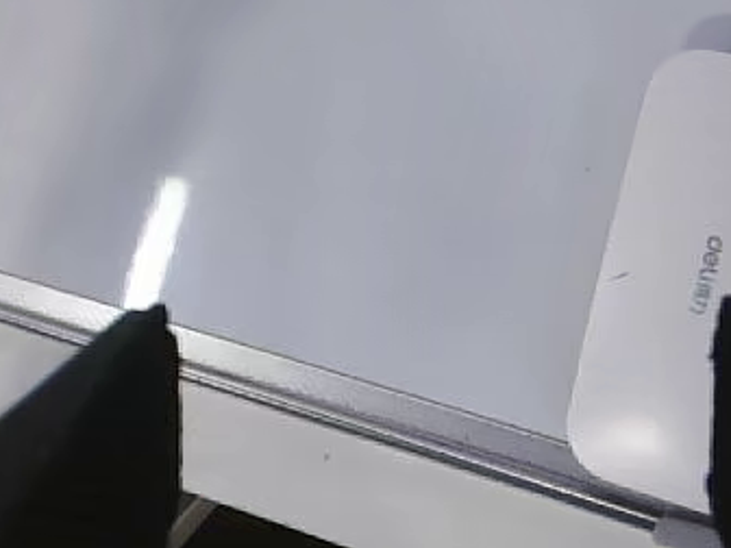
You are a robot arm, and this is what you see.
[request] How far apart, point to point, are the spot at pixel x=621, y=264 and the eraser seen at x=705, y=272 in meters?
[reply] 0.025 m
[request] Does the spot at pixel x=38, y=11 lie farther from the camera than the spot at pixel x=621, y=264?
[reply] yes
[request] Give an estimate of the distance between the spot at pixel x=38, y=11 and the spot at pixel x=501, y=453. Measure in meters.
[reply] 0.257 m
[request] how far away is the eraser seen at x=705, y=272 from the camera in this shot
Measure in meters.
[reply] 0.308 m
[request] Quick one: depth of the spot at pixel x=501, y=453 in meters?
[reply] 0.359 m
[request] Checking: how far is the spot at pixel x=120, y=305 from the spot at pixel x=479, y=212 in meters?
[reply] 0.145 m
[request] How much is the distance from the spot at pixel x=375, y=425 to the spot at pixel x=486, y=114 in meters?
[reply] 0.114 m
